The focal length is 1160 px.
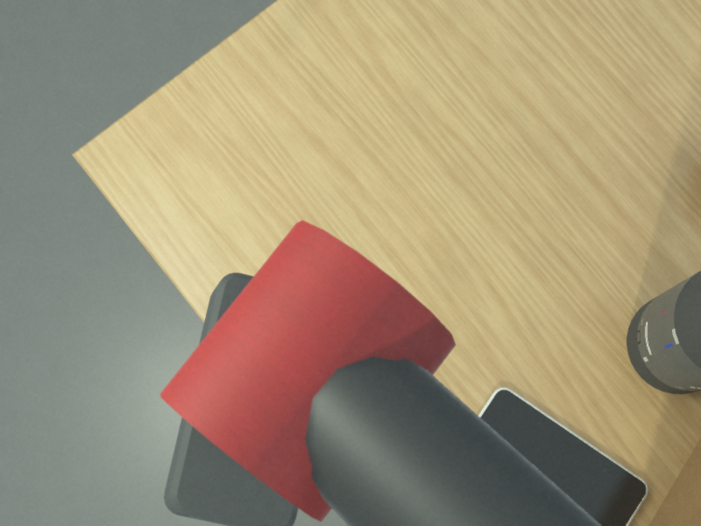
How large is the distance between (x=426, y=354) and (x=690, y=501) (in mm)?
582

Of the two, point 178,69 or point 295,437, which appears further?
point 178,69

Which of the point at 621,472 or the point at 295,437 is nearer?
the point at 295,437

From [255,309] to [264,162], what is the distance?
652mm

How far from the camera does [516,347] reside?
3.343 ft

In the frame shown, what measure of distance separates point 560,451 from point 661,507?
0.097m

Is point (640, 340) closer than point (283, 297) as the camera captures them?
No

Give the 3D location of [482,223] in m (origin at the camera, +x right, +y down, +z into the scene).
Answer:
(0.118, -0.036, 1.039)

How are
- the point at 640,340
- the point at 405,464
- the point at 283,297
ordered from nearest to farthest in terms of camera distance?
the point at 405,464, the point at 283,297, the point at 640,340

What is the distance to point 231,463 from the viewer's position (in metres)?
0.532

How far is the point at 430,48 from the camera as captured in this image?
3.505 ft

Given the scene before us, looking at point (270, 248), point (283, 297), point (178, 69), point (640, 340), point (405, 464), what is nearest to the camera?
point (405, 464)

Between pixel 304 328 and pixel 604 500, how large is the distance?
658mm

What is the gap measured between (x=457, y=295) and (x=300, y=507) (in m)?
0.639

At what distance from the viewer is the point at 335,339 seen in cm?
39.7

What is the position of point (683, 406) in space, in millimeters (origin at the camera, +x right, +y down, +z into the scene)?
(289, 124, 1009)

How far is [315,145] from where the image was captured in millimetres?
1052

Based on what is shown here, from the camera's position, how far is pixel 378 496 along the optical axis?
0.375m

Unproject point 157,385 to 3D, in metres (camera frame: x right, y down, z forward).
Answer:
(-0.273, 0.173, 1.647)

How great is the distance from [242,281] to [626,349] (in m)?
0.556

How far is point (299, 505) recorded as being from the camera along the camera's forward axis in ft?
1.311

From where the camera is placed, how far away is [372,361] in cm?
39.8

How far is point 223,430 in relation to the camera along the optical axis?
15.40 inches
